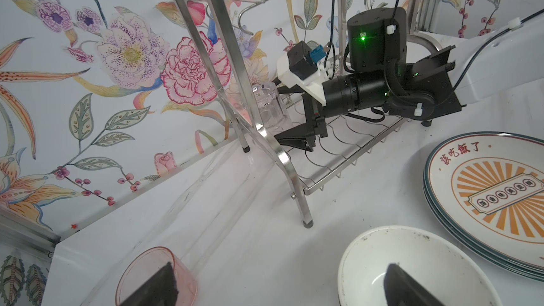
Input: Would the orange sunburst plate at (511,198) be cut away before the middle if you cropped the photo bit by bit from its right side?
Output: yes
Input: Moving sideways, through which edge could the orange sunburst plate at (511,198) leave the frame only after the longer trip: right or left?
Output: left
